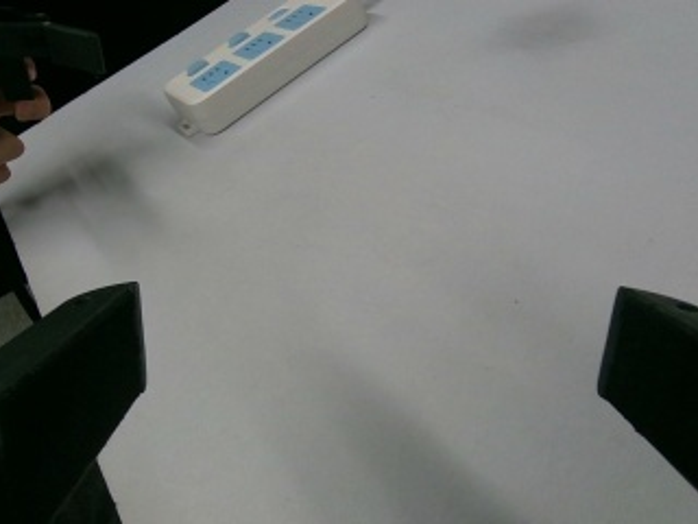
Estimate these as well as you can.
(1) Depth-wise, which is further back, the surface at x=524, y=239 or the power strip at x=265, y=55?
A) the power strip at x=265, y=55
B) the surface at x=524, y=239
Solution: A
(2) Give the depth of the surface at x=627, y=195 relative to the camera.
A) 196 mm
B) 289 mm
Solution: A
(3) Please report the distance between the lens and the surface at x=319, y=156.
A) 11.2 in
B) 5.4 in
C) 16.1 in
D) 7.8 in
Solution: A
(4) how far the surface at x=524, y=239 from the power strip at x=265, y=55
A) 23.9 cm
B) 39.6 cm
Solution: A
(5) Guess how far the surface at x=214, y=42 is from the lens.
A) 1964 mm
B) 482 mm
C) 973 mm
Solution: B
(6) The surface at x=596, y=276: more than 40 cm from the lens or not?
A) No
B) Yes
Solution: A
